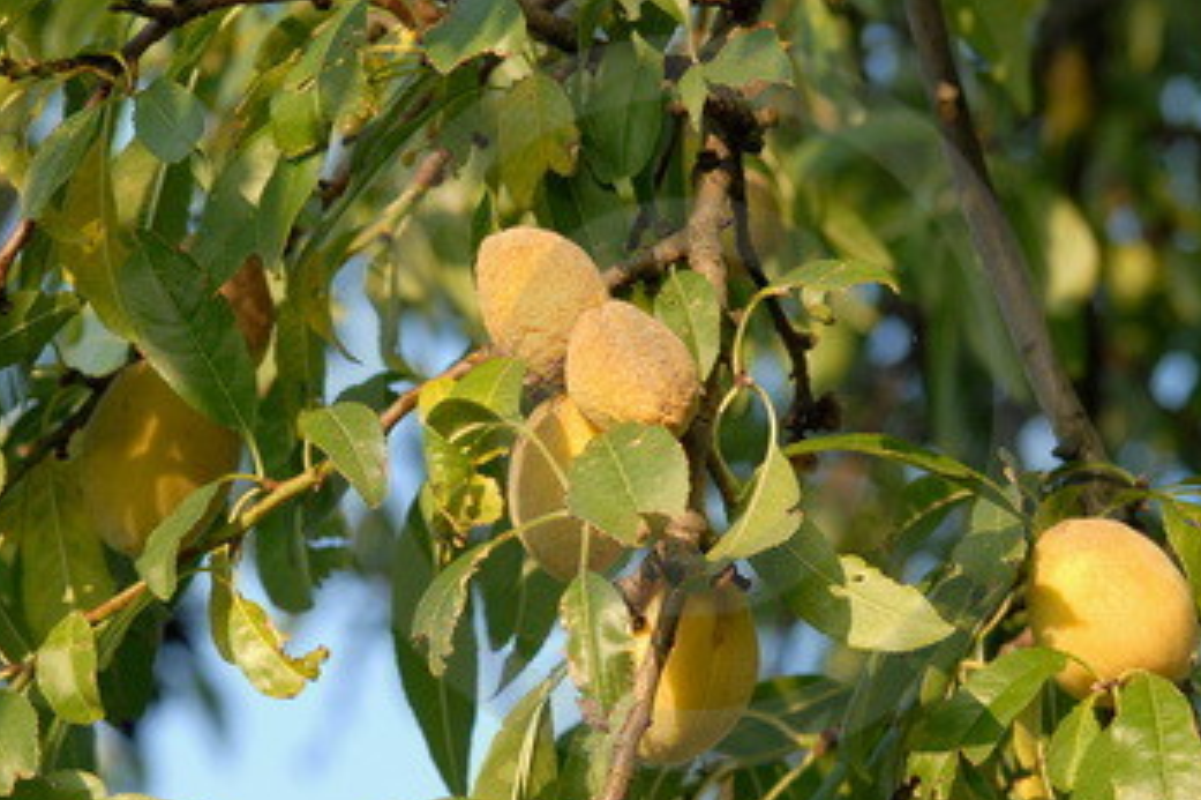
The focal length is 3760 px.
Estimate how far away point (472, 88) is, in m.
0.835
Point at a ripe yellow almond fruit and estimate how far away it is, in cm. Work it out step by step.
Location: (147, 455)
Edges: (105, 541), (174, 393)
Apparent span = sqrt((174 - 105)^2 + (541 - 393)^2) = 163 px
Physical span: about 3.7 cm
Depth = focal length * physical span / apparent span = 3760 * 3.7 / 163 = 85.3 cm
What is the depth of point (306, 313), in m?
0.842
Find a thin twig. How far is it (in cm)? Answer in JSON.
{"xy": [991, 219], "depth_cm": 94.1}
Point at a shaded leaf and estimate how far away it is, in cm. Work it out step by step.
Location: (849, 597)
Edges: (756, 555), (939, 638)
Apparent span = sqrt((939 - 756)^2 + (638 - 555)^2) = 201 px
Physical span: about 4.0 cm
Depth = focal length * physical span / apparent span = 3760 * 4.0 / 201 = 74.8 cm
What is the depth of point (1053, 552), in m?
0.792
